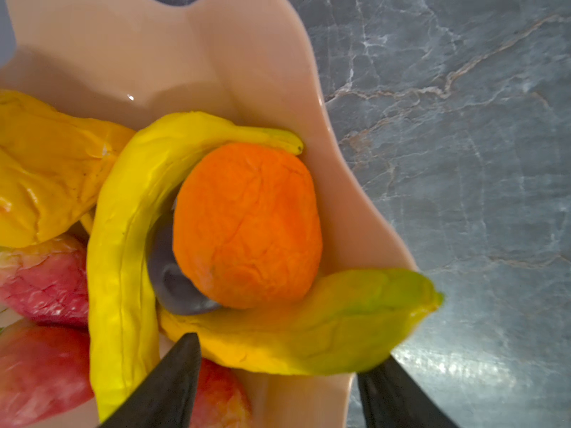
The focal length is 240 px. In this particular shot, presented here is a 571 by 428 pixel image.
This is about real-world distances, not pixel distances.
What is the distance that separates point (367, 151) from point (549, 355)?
0.148m

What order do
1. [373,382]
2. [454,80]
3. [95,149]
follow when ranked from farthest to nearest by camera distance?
[454,80] → [95,149] → [373,382]

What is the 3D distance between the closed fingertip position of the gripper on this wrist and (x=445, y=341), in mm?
120

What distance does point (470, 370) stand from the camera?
0.507ft

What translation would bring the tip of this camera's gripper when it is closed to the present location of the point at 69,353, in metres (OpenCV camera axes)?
(-0.108, 0.020, 0.024)

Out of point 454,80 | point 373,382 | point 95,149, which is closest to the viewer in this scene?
point 373,382

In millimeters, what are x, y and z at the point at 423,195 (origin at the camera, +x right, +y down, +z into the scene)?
(76, -9, 139)

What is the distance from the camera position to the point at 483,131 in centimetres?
12.9

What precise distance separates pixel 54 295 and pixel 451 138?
21.9 cm

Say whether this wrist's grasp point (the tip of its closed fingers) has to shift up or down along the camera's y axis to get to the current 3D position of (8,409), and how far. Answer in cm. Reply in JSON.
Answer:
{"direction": "down", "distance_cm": 3.6}

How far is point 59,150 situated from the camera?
3.88 inches

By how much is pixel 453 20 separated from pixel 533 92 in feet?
0.165

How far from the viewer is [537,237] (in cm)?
13.5

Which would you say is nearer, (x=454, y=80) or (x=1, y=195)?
(x=1, y=195)

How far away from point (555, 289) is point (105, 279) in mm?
227

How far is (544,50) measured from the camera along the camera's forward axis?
0.119 m

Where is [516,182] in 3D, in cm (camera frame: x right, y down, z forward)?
(11.8, -1.5, 13.1)

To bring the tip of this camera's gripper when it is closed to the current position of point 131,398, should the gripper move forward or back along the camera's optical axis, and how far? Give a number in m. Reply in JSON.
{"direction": "back", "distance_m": 0.034}

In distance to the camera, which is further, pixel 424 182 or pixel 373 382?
pixel 424 182

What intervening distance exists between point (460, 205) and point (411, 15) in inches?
3.77

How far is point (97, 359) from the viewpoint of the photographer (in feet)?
0.345

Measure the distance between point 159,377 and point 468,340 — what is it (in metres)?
0.169

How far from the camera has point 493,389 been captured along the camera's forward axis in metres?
0.154

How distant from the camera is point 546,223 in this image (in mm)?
133

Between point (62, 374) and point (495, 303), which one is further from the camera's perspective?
point (495, 303)

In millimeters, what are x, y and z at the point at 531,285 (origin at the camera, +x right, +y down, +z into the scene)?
(133, 36, 140)

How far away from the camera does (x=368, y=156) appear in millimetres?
140
